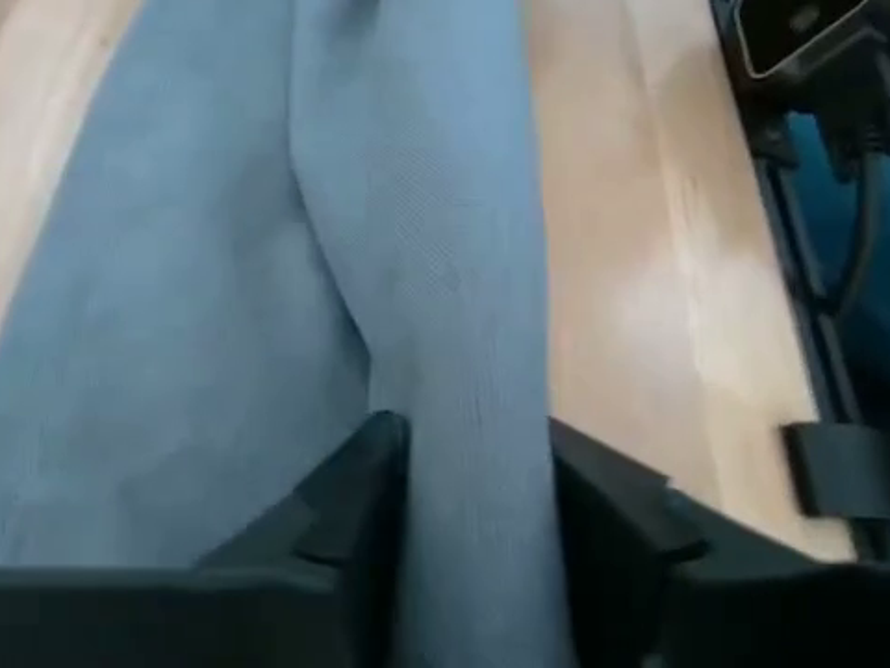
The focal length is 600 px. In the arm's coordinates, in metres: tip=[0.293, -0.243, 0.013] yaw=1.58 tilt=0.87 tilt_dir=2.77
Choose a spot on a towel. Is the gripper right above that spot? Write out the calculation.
Towel: at (423, 316)
Where the gripper would land: (455, 445)
Gap right in the image ~ -0.011 m
Gap up in the image ~ 0.019 m
Image right, in the arm's axes = (cos(yaw), sin(yaw)) = (cos(1.58), sin(1.58)) = (-0.009, 1.000)
Image up, in the arm's axes = (-sin(yaw), cos(yaw)) = (-1.000, -0.009)
Move = gap right * image right + gap up * image up = -0.011 * (-0.009, 1.000) + 0.019 * (-1.000, -0.009) = (-0.019, -0.011) m
Target = tip + move = (0.293, -0.243) + (-0.019, -0.011) = (0.274, -0.254) m
Distance to move = sqrt((-0.019)**2 + (-0.011)**2) = 0.022 m
Lined up (within 0.02 m)? 0.022 >= 0.02, so no
